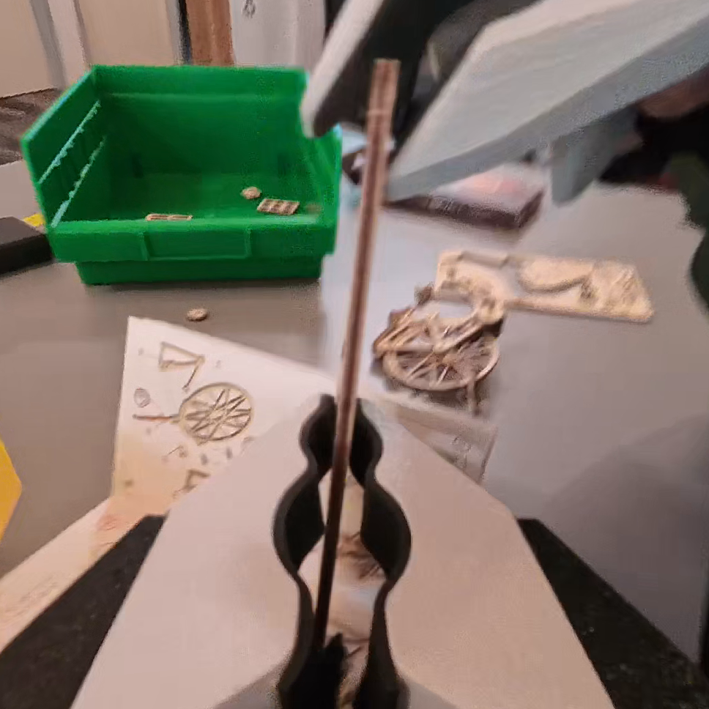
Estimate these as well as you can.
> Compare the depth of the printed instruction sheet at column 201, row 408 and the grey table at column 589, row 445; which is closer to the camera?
The printed instruction sheet.
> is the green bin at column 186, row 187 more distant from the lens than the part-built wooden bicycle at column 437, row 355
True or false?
True.
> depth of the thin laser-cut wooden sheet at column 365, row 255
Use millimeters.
127 millimeters.
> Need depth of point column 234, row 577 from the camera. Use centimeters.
7.9 centimeters.
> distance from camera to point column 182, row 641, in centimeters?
6.8 centimeters.
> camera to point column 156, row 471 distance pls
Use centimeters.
26.4 centimeters.
